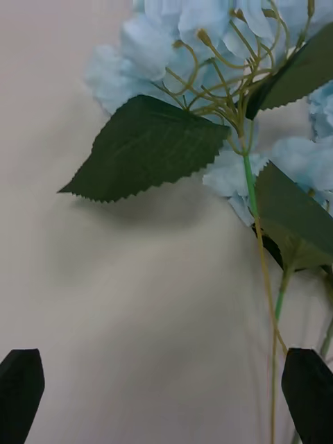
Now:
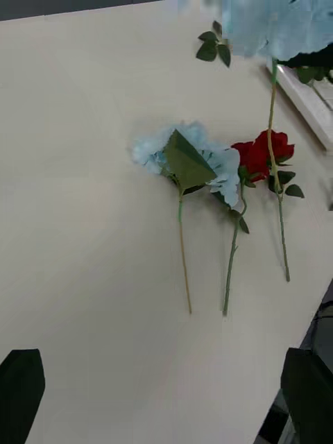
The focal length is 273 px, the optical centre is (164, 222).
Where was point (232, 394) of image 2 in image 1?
out of view
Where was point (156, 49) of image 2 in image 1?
out of view
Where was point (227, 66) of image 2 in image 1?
out of view
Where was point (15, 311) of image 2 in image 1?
out of view
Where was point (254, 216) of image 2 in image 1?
out of view
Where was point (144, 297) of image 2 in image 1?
out of view
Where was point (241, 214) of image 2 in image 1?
out of view
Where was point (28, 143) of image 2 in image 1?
out of view
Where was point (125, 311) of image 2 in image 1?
out of view
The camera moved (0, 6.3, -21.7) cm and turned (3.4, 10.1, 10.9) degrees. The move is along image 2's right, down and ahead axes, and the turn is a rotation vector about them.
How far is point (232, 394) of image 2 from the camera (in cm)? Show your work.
Match in image 1: out of view, so can't triangulate
Estimated depth ≈ 41.6 cm
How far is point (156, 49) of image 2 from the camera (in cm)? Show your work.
Match in image 1: out of view, so can't triangulate
Estimated depth ≈ 53.7 cm
